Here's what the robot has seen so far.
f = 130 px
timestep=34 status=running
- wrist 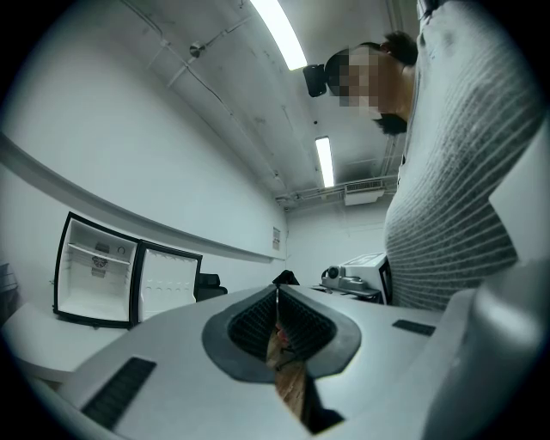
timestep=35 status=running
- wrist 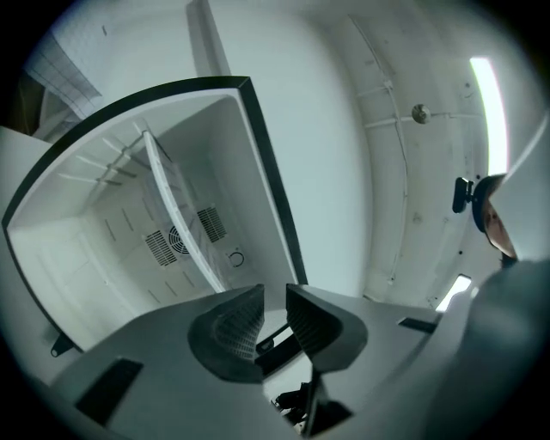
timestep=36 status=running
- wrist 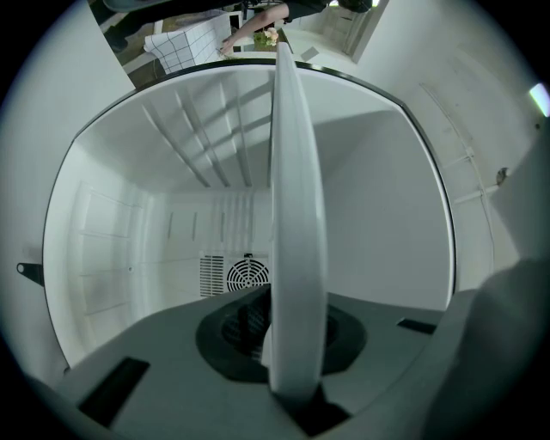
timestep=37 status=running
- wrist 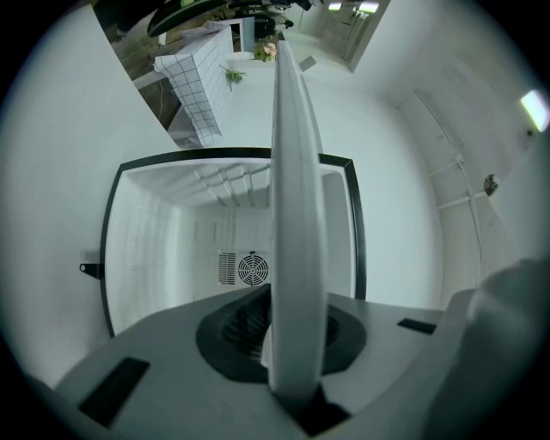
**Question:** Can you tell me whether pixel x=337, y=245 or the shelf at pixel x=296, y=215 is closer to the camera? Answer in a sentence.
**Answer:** Comparing pixel x=337, y=245 and the shelf at pixel x=296, y=215, the smaller distance from the camera belongs to the shelf at pixel x=296, y=215.

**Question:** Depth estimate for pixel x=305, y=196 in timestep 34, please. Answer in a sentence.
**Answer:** The camera sees pixel x=305, y=196 in timestep 34 at a depth of 3.57 m.

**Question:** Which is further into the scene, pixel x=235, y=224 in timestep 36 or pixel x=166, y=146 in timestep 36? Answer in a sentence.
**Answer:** From the camera's viewpoint, the farther of pixel x=235, y=224 in timestep 36 and pixel x=166, y=146 in timestep 36 is pixel x=235, y=224 in timestep 36.

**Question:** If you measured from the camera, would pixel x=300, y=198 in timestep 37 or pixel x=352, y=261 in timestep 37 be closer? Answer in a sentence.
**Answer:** Pixel x=300, y=198 in timestep 37 and pixel x=352, y=261 in timestep 37 differ in depth, and the closer of them is pixel x=300, y=198 in timestep 37.

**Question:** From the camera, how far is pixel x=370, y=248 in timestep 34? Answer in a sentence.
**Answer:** Relative to the camera, pixel x=370, y=248 in timestep 34 sits at a depth of 2.96 m.

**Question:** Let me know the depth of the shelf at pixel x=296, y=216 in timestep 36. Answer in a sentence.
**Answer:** The depth at the shelf at pixel x=296, y=216 in timestep 36 is 0.07 m.

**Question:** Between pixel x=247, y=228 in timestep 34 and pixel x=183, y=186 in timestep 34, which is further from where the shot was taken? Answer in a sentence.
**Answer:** Of pixel x=183, y=186 in timestep 34 and pixel x=247, y=228 in timestep 34, the camera is farther from pixel x=247, y=228 in timestep 34.

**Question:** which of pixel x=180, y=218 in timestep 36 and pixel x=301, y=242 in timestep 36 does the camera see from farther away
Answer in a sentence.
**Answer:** Of the two, pixel x=180, y=218 in timestep 36 and pixel x=301, y=242 in timestep 36, the farther is pixel x=180, y=218 in timestep 36.

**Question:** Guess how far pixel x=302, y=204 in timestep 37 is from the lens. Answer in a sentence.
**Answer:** The depth of pixel x=302, y=204 in timestep 37 is 0.07 m.

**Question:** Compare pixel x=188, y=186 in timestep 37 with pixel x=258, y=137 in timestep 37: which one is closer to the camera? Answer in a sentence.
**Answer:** Weighing pixel x=188, y=186 in timestep 37 against pixel x=258, y=137 in timestep 37 for camera distance, the nearer is pixel x=188, y=186 in timestep 37.

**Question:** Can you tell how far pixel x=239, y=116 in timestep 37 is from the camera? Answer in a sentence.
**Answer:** Pixel x=239, y=116 in timestep 37 sits 0.61 m from the camera.

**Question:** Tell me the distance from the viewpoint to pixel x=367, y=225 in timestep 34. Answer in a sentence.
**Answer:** Looking through the camera, pixel x=367, y=225 in timestep 34 is about 3.19 m away.

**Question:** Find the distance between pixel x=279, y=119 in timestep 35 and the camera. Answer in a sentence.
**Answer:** Seen from the camera, pixel x=279, y=119 in timestep 35 lies at a depth of 0.75 m.

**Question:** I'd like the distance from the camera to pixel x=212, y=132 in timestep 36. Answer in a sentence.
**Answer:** The range from the camera to pixel x=212, y=132 in timestep 36 is 0.12 m.

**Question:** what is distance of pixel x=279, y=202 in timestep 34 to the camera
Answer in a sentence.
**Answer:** Measured from the camera, pixel x=279, y=202 in timestep 34 is 3.82 m away.

